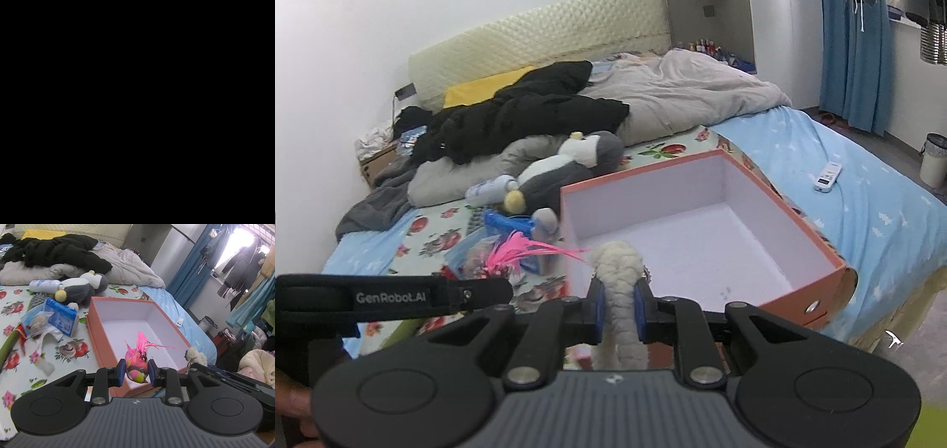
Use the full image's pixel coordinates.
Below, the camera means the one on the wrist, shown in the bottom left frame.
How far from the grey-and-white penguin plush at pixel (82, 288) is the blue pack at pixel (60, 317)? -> 17.1 cm
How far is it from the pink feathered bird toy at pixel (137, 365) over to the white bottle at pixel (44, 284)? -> 52.4 cm
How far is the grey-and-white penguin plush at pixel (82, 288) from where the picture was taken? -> 47.8 cm
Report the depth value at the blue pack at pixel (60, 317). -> 37.5 cm
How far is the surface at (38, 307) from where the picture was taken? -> 37.4 cm
